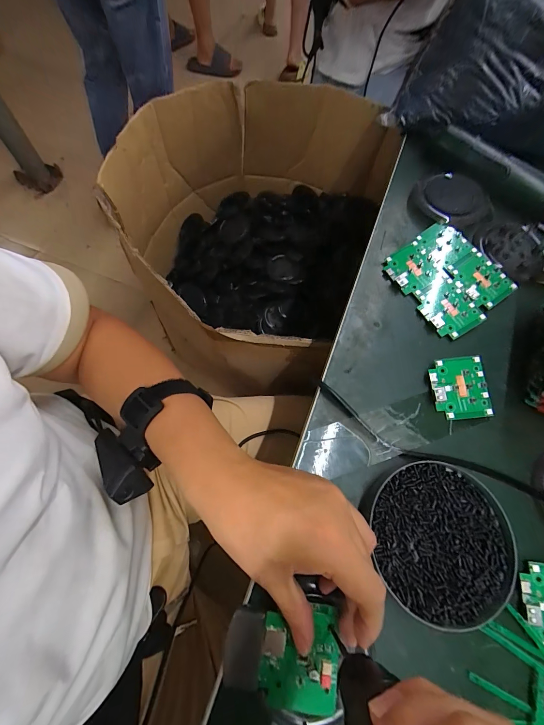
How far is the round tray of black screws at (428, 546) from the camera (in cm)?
24.8
